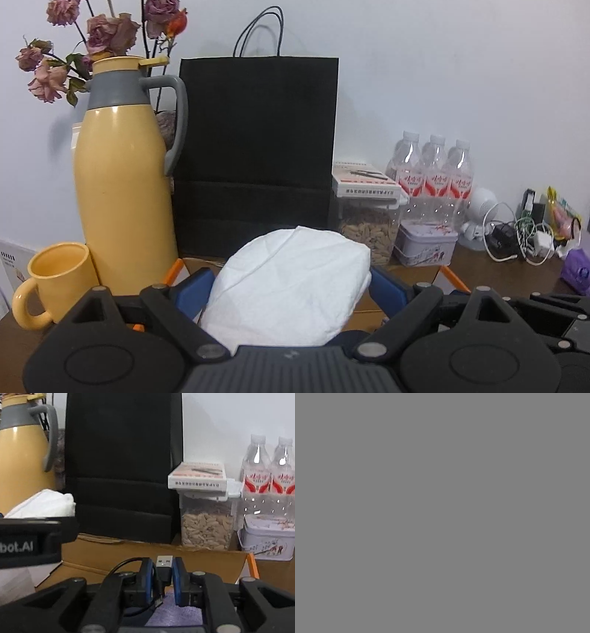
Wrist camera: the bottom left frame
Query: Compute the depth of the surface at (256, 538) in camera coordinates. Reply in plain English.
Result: Looking through the camera, the surface at (256, 538) is about 37.7 centimetres away.
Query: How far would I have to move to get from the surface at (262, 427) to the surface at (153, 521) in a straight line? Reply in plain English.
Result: Measured point to point, the surface at (262, 427) and the surface at (153, 521) are 31.3 centimetres apart.
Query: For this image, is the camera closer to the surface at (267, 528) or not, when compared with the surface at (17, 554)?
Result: No.
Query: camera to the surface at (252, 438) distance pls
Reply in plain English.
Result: From the look of it, the surface at (252, 438) is 42.3 centimetres from the camera.
